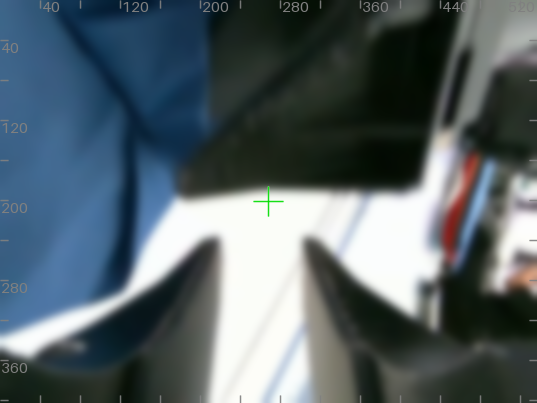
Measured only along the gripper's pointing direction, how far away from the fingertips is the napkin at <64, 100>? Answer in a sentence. For the fingertips to be even with the napkin at <64, 100>, the arm must advance 5.0 cm.
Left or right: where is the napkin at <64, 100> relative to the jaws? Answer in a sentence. Relative to the gripper, the napkin at <64, 100> is on the left.
